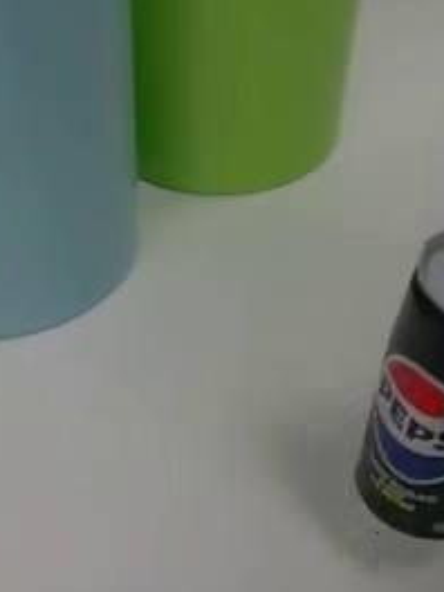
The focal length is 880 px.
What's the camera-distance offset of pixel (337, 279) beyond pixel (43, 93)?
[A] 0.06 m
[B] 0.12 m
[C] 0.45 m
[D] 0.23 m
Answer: B
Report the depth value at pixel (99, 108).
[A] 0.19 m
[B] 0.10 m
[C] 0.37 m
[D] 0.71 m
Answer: C
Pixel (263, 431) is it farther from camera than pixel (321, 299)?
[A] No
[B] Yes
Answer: A
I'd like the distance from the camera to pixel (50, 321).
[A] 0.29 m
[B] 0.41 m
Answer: B
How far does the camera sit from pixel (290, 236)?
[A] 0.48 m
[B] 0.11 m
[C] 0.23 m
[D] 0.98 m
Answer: A
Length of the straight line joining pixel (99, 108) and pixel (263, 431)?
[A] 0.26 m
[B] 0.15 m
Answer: B
